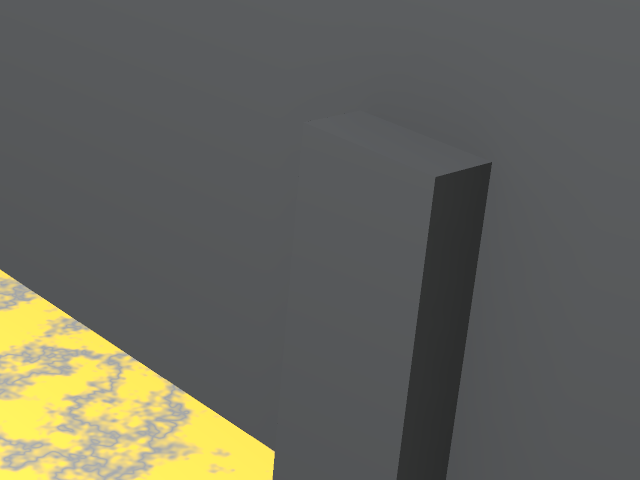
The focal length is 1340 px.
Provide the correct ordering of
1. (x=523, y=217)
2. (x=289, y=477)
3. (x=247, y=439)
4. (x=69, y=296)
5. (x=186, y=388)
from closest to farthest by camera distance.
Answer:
1. (x=523, y=217)
2. (x=289, y=477)
3. (x=186, y=388)
4. (x=69, y=296)
5. (x=247, y=439)

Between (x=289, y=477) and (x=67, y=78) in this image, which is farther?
(x=67, y=78)

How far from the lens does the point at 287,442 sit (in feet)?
1.490

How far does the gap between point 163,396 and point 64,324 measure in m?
0.112

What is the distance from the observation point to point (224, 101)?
1.583 feet

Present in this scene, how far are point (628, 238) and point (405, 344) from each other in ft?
0.246

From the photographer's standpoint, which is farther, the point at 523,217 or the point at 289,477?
the point at 289,477

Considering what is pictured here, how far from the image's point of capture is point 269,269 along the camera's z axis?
19.06 inches

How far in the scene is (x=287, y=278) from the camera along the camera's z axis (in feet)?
1.567

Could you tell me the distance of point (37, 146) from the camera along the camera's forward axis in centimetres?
58.2

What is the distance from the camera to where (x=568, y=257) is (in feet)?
1.260

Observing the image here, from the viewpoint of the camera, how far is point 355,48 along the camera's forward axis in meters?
0.429

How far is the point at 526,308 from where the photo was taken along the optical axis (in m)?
0.400

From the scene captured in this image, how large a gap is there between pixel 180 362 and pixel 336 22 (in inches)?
6.69

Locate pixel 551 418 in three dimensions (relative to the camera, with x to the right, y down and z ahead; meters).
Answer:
(0.069, 0.053, 0.401)

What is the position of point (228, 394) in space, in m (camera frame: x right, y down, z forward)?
(-0.035, 0.060, 0.518)

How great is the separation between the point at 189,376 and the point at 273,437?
51 mm

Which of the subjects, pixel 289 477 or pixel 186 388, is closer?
pixel 289 477

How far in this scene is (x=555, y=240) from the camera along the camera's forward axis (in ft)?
1.267

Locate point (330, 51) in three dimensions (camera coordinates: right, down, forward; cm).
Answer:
(0.3, -6.1, 43.7)

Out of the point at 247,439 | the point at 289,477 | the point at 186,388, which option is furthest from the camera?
the point at 247,439

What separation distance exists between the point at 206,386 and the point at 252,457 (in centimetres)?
23.6

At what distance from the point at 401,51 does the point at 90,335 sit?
1.655 feet
